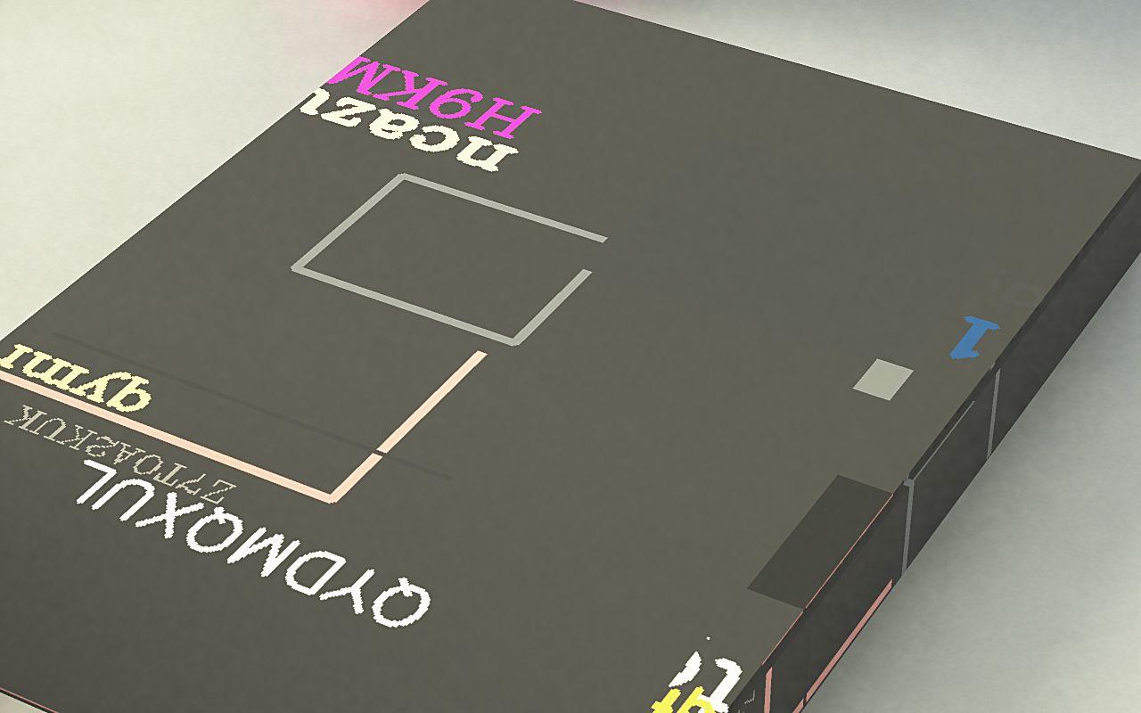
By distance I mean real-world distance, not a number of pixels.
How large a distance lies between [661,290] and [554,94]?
0.07m

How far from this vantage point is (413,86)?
521mm

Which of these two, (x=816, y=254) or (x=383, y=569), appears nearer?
(x=383, y=569)

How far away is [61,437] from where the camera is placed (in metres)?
0.44

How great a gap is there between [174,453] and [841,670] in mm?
106

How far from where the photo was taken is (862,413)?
0.44 metres

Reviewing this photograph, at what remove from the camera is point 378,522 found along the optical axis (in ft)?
1.38

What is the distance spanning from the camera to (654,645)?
1.306 ft

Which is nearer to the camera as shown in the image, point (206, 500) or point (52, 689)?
point (52, 689)

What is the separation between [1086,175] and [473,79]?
0.371ft

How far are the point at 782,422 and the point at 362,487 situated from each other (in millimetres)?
66

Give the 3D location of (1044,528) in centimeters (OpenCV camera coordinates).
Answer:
(7.5, 2.7, 44.8)

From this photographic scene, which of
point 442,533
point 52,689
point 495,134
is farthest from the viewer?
point 495,134

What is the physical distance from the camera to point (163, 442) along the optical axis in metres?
0.43

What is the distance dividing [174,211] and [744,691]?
0.495ft

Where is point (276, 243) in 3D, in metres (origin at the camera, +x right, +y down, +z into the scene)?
(-0.050, -0.019, 0.480)

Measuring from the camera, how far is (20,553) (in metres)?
0.41

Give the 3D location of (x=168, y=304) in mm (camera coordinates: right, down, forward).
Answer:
(-66, -9, 465)

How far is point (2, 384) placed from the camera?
0.45 meters

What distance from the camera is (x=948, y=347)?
0.46 meters

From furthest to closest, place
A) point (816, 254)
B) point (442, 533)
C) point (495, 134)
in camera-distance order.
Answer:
1. point (495, 134)
2. point (816, 254)
3. point (442, 533)

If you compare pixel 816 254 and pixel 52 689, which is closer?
pixel 52 689
